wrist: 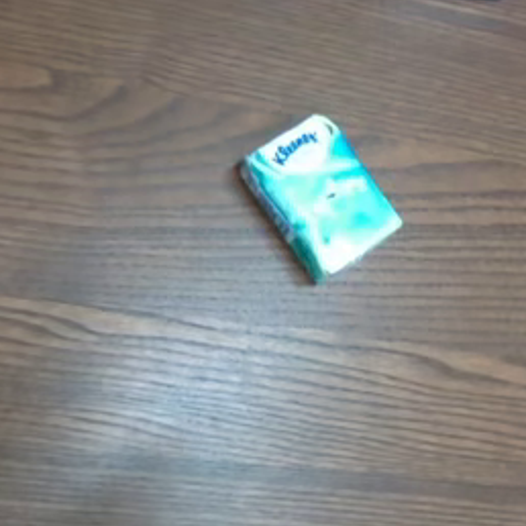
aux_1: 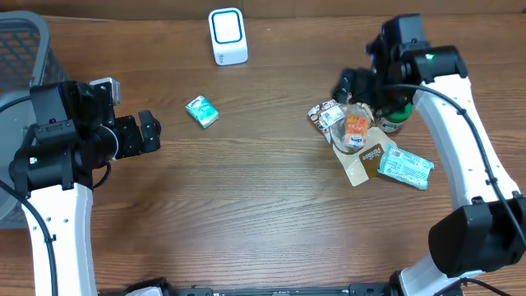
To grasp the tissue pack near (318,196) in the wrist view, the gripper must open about 5.5cm.
